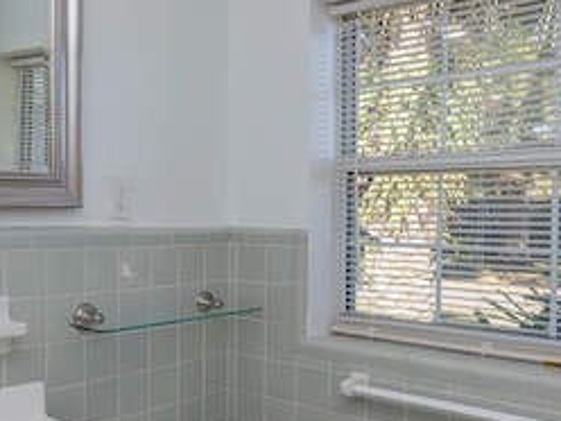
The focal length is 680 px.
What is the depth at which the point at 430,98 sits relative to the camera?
6.34 feet

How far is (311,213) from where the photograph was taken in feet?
6.62

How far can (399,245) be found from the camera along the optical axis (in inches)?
78.2

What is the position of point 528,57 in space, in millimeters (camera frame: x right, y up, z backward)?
(605, 378, -1784)

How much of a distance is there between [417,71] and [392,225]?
1.43 ft

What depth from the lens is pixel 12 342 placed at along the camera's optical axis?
152 centimetres

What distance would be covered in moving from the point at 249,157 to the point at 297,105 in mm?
224

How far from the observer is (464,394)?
1.71 metres

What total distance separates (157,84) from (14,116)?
498mm

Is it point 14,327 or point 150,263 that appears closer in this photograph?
point 14,327

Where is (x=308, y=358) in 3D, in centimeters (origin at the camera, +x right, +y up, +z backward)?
(7, -43, -198)

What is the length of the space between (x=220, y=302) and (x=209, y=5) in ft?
3.01

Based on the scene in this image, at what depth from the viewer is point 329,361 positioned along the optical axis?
194cm

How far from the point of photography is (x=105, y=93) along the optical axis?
179cm

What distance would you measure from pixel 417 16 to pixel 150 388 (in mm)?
1274

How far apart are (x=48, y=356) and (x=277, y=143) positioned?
0.91m

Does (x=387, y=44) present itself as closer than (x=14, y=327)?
No

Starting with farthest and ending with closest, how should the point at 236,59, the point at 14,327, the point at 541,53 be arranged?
the point at 236,59
the point at 541,53
the point at 14,327

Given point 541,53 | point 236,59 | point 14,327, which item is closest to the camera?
point 14,327

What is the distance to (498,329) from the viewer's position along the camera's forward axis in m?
1.82

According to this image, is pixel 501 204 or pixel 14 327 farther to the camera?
pixel 501 204

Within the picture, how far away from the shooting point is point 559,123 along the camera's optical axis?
173 centimetres

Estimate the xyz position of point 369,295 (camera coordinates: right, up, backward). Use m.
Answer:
(0.25, -0.25, -2.05)
